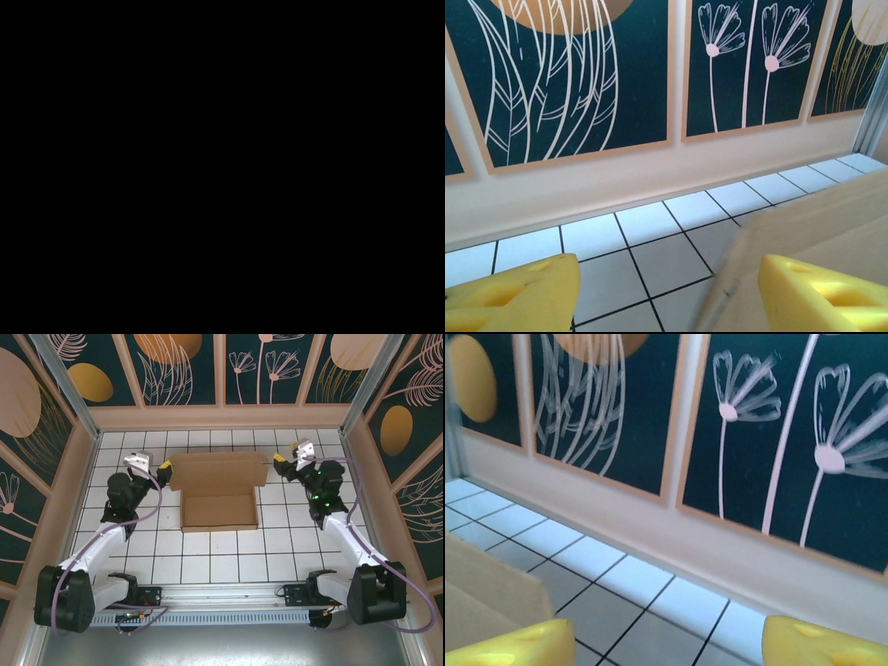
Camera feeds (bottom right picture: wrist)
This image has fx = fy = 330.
To be in line with the paper box at x=446, y=577, the fingertips should slide 13.6 centimeters left.
The forward offset of the paper box at x=446, y=577 from the gripper's fingertips along the tool axis is 9.4 centimeters.
